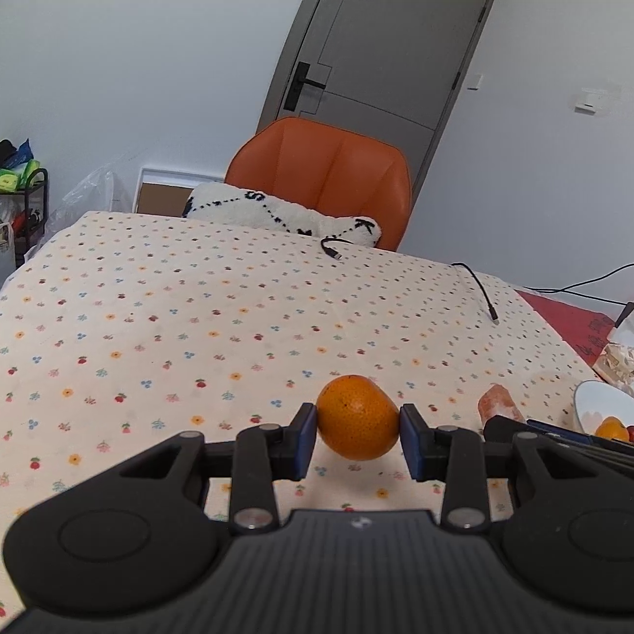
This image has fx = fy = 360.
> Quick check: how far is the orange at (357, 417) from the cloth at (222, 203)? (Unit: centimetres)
Roughly 76 centimetres
